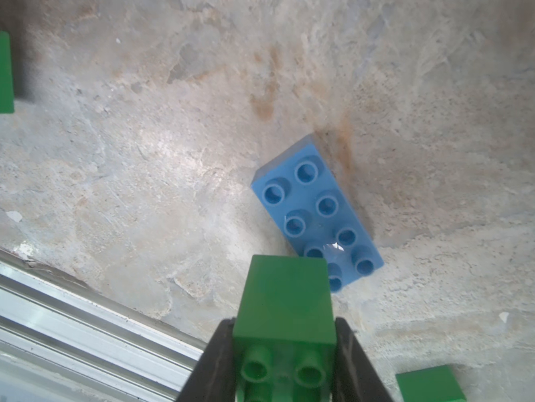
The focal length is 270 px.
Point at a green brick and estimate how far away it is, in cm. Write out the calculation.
Location: (286, 326)
Edge pixels: (234, 328), (334, 328)
Span in the image = 334 − 234 = 100 px
Real span ≈ 3.2 cm
Distance from the camera = focal length × real span / span in the image = 270 × 3.2 / 100 = 8.6 cm
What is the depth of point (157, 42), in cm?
11.9
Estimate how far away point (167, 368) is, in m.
0.17
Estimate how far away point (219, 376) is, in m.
0.07
